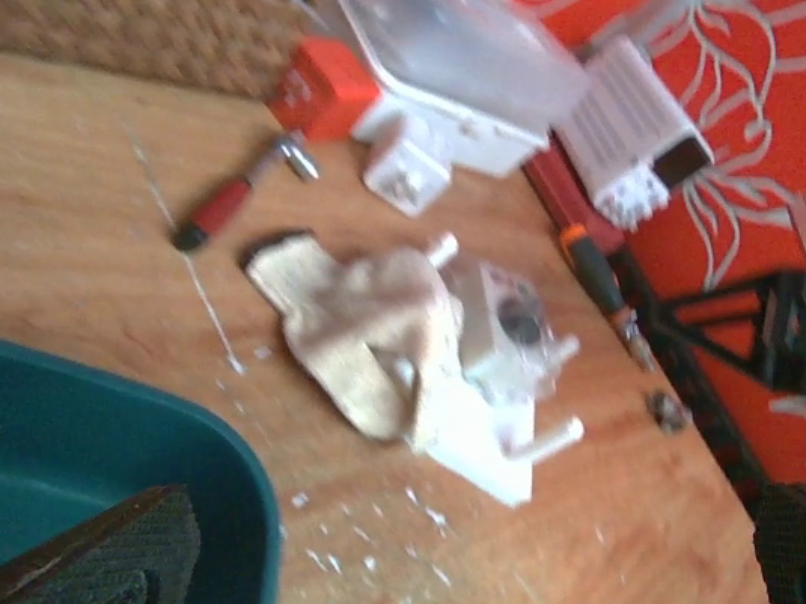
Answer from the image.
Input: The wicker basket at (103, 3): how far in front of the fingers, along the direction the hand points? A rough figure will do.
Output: 28 cm.
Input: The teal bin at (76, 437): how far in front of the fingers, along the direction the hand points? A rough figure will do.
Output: 10 cm.
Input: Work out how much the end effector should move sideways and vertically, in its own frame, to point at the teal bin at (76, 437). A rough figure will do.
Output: Left: 14 cm, down: 6 cm.
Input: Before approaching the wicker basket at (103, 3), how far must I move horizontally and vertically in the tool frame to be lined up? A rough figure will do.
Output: Left: 20 cm, up: 8 cm.
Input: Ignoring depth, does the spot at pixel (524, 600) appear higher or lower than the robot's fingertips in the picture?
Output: Lower.
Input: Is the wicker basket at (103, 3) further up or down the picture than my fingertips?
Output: Up.
